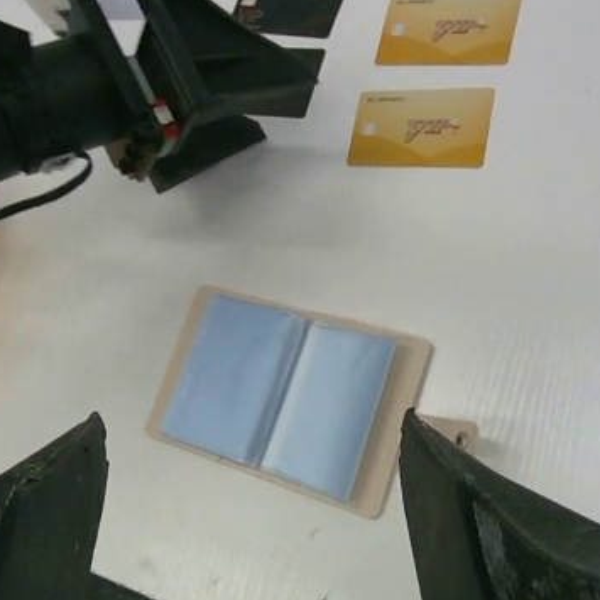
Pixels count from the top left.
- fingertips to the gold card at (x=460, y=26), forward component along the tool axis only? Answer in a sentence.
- The approach-axis offset between the TCP and the gold card at (x=460, y=26) is 13.7 inches.
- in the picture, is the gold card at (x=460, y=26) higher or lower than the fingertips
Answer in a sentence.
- The gold card at (x=460, y=26) is higher in the picture.
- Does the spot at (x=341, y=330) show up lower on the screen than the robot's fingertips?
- No.
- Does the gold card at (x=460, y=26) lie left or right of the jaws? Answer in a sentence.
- Aligning the TCP with the gold card at (x=460, y=26) requires a shift to the right.
